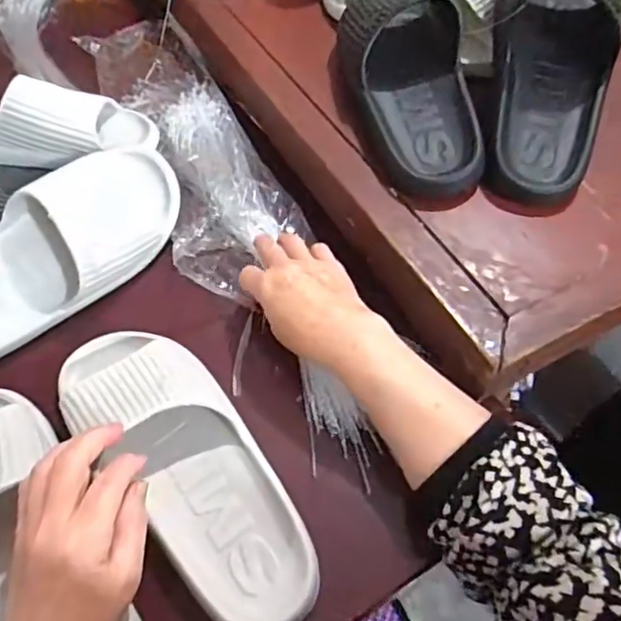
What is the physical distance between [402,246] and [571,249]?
13.7cm

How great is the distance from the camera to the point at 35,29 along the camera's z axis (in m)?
0.781

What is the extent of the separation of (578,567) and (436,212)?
28.2cm

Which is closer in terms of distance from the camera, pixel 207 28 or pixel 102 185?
pixel 102 185

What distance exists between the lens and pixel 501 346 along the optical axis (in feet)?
1.428

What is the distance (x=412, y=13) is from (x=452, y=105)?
0.135 meters

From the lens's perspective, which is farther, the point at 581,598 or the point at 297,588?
the point at 297,588

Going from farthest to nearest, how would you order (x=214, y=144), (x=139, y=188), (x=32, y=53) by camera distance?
(x=32, y=53) > (x=214, y=144) > (x=139, y=188)

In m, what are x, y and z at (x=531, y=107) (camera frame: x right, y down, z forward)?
(0.195, -0.181, 0.521)

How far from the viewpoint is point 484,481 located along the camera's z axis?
378 mm

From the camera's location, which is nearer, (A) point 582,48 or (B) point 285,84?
(A) point 582,48

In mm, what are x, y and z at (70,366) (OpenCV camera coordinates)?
(-201, 46, 488)

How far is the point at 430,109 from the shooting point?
1.778 feet

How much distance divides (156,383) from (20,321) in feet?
0.538

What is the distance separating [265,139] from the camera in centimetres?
62.2

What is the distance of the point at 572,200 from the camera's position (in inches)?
20.15

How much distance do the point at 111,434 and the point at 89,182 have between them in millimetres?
246

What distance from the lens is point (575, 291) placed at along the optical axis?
0.460 m

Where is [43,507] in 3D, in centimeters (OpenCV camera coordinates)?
(-15.7, 11.5, 34.5)

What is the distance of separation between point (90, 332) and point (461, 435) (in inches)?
13.30

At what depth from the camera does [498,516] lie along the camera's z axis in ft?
1.234

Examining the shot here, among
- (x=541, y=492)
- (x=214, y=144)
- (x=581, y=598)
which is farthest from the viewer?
(x=214, y=144)

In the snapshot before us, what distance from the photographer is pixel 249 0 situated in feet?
2.292
